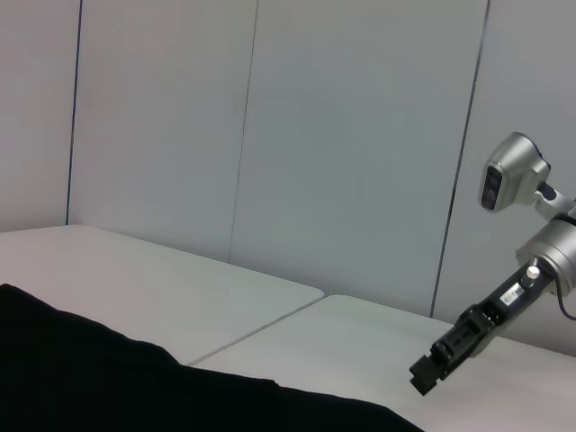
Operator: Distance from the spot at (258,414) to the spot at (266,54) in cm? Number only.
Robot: 65.3
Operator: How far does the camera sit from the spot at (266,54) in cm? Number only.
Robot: 94.8
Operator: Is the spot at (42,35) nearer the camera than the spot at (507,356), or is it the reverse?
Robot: spot at (507,356)
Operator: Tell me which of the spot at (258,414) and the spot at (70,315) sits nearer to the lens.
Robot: spot at (258,414)
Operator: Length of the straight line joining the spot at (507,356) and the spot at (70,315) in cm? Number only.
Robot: 55.2
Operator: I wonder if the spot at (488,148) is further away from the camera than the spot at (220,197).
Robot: no
